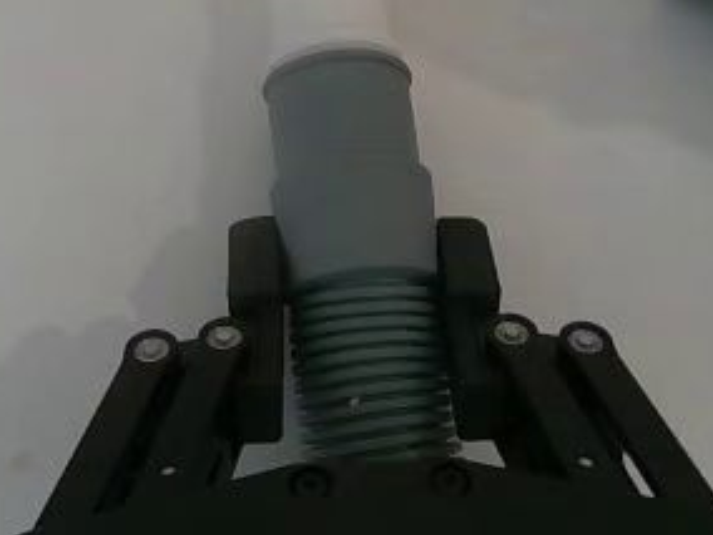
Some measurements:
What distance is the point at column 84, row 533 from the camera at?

0.109 m.

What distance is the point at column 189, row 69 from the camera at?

0.197 m.

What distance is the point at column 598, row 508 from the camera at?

0.113 m.

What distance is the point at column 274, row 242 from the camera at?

0.161 m.

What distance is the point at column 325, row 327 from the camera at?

0.156 m.

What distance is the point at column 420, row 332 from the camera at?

0.154 m.

